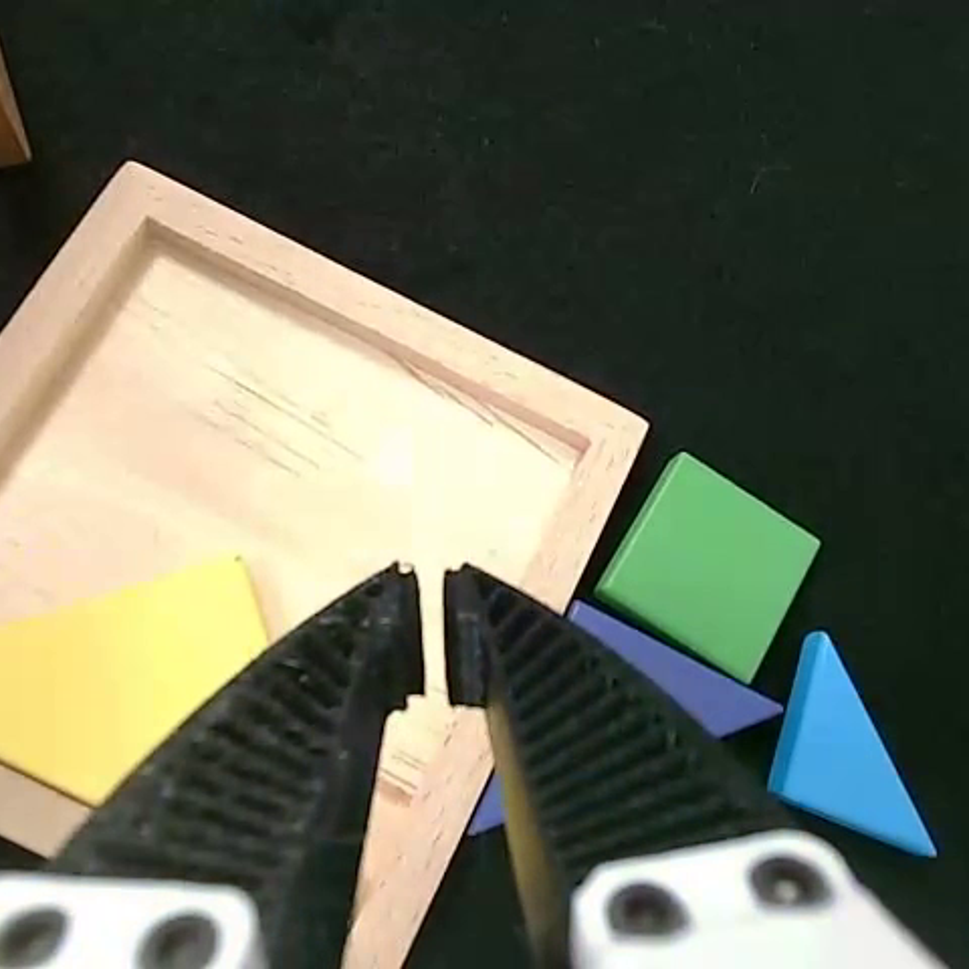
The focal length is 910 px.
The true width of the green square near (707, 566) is 3.6 centimetres.
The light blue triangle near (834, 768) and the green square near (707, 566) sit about 4.6 centimetres from each other.
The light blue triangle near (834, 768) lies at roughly 18.2 centimetres from the camera.
